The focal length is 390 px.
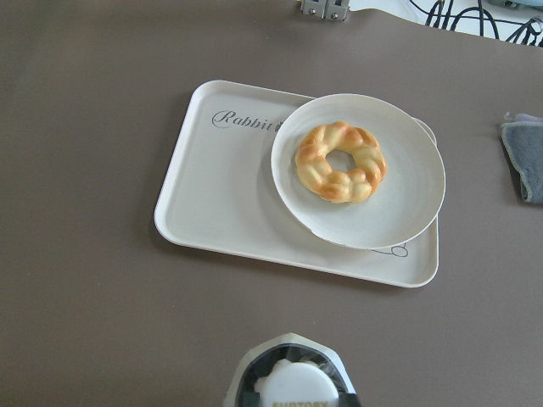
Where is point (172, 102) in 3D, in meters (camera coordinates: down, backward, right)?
(-0.129, -0.491, -0.123)

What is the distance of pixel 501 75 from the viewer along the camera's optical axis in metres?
0.565

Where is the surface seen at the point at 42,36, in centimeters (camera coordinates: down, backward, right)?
(-22.1, -51.4, -30.0)

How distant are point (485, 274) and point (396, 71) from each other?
0.292 m

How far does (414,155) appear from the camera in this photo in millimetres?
477

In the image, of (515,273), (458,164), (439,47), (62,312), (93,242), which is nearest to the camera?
(62,312)

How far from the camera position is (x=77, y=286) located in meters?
0.389

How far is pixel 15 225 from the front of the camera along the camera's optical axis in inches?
16.05

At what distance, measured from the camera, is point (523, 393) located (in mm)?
387

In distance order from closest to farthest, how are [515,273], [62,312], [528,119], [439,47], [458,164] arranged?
[62,312] → [515,273] → [458,164] → [528,119] → [439,47]

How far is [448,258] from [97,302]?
373 millimetres

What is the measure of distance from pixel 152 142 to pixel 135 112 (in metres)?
0.049

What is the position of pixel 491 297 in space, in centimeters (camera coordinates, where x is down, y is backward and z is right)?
(9.9, -42.6, 23.7)

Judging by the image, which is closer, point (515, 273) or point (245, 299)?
point (245, 299)

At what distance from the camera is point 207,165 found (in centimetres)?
45.8

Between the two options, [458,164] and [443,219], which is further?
[458,164]

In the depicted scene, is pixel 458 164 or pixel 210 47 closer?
pixel 458 164

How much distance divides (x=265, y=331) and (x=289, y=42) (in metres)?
0.389

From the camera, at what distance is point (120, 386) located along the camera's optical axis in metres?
0.356

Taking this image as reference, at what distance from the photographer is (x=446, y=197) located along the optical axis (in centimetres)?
47.2

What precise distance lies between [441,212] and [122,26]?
479 millimetres

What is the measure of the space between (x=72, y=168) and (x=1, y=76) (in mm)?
165

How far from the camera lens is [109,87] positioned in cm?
49.1
